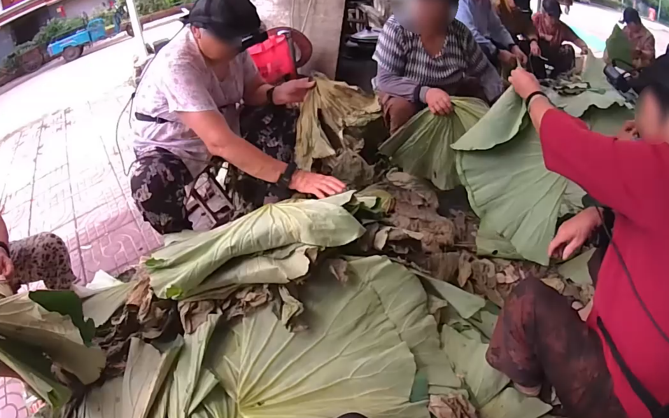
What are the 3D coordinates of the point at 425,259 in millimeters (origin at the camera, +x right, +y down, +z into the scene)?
(231, 124, 965)

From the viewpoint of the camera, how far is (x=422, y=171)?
155.4cm

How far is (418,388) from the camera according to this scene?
743mm

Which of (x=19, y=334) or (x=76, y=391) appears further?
(x=76, y=391)

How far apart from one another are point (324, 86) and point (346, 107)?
3.86 inches

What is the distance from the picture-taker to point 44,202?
6.253 feet

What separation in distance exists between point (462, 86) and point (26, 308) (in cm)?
169.3

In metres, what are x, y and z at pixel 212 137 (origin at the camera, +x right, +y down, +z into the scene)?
(-0.348, -0.215, 1.088)

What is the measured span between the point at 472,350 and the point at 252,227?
607 mm

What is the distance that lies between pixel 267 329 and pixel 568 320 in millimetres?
621

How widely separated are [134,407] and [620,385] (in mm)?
1026

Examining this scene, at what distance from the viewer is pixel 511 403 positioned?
0.767 m

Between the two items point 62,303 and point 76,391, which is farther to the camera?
point 76,391

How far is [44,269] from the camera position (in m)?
0.952

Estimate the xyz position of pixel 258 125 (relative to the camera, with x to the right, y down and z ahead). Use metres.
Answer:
(-0.261, -0.296, 1.336)

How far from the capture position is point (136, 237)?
1.547 m

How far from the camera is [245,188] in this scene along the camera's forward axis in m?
1.603

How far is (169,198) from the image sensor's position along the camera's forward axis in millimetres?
1051

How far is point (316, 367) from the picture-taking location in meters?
0.742

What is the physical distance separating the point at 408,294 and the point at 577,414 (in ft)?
1.605
